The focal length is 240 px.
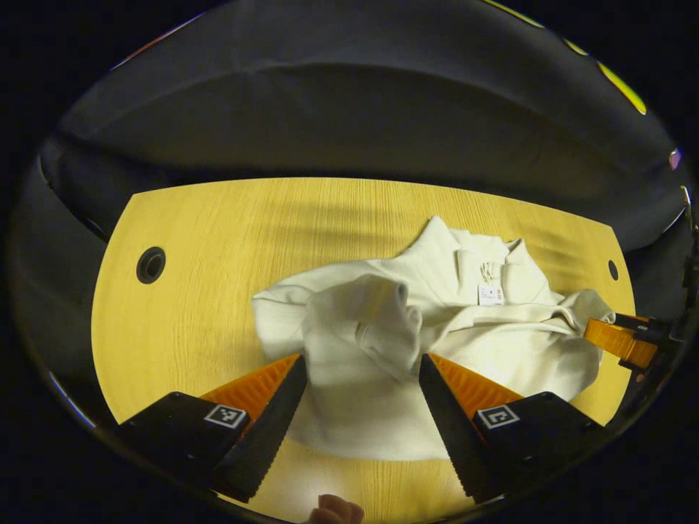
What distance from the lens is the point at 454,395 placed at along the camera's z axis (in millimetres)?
88

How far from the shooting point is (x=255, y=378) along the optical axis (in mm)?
111

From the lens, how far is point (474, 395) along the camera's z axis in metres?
0.084

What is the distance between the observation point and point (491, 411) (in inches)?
2.39

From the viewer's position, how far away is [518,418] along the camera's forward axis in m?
0.050

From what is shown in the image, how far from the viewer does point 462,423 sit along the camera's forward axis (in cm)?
6.8

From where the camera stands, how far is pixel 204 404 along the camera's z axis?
67 millimetres
